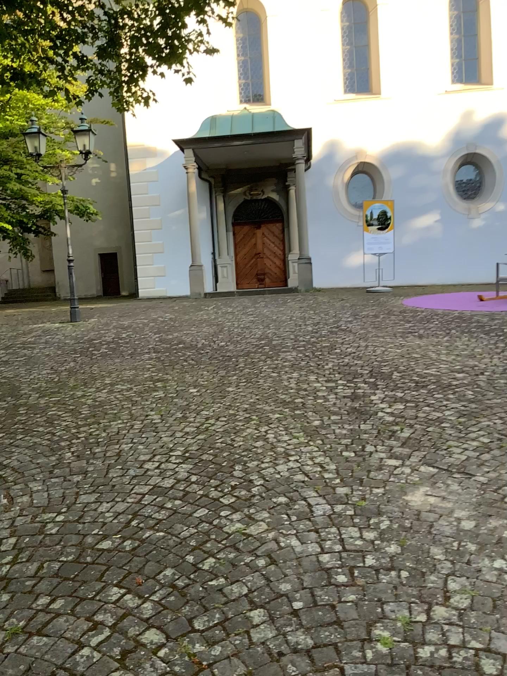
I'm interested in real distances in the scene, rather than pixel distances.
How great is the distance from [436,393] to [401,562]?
2.37 m

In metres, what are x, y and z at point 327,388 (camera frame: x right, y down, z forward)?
(0.63, 0.48, 4.73)

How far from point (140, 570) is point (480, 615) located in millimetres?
1249

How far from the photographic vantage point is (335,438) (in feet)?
11.8

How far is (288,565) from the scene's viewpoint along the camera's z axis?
2193mm

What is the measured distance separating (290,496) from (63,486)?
4.07 ft

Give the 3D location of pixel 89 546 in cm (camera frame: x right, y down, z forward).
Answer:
(-70, 93, 243)

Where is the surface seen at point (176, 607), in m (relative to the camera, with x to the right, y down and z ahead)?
(-0.26, 0.97, 1.98)

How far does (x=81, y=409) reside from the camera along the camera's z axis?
457 cm

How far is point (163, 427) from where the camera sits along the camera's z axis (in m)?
3.98

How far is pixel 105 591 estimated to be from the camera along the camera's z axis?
2.11 meters

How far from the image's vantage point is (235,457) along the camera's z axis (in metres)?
3.36

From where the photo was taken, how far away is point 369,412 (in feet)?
13.3

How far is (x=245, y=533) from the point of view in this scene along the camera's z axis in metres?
2.44

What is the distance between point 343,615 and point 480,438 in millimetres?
1902

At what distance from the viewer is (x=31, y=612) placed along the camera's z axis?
2023 millimetres

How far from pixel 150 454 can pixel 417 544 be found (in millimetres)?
1751
